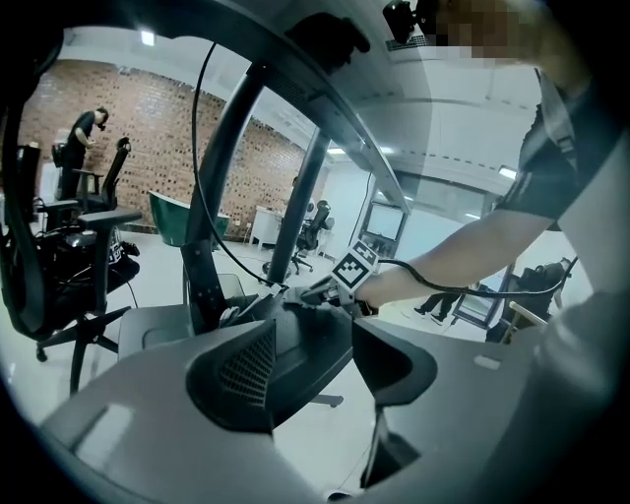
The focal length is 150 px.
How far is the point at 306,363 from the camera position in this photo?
0.205 meters

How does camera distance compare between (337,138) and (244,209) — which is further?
(244,209)

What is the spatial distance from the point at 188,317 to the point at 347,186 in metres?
3.851

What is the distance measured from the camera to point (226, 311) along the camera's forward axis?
0.502 ft

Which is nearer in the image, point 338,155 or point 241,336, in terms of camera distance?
point 241,336

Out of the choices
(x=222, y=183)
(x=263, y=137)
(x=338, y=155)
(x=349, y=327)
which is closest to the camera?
(x=222, y=183)

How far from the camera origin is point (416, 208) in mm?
2951

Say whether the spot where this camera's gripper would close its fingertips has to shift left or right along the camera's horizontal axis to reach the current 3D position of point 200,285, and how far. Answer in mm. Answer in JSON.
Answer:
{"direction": "left", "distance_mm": 154}

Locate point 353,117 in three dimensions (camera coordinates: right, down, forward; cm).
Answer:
(5.9, -20.2, 18.2)

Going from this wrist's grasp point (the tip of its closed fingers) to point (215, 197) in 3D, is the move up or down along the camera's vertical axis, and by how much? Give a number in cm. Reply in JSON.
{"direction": "up", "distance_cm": 14.0}

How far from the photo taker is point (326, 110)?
17.4 centimetres

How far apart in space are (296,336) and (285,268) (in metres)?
0.183

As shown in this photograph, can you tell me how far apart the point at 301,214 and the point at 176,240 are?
231.2 cm

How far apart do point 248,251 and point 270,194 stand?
132.7cm

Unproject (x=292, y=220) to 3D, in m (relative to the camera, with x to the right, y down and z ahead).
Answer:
(-0.056, -0.068, 0.362)

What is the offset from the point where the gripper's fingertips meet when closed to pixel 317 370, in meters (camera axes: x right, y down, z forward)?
(-0.005, 0.142, 0.089)

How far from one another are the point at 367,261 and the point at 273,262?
9.52 inches

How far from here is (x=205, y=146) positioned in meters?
1.816

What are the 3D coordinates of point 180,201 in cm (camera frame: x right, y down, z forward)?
(-218.6, -76.4, 186.7)

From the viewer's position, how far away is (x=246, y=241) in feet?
9.857

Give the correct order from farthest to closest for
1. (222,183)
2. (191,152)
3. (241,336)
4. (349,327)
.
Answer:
(191,152) → (349,327) → (222,183) → (241,336)

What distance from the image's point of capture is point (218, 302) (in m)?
0.176

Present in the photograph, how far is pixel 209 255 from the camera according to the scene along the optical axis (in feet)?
0.551

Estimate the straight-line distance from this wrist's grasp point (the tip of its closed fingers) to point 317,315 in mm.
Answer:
259

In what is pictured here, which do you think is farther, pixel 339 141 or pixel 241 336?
pixel 339 141

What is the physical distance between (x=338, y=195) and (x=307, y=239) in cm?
195.9

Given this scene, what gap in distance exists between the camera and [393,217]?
10.629ft
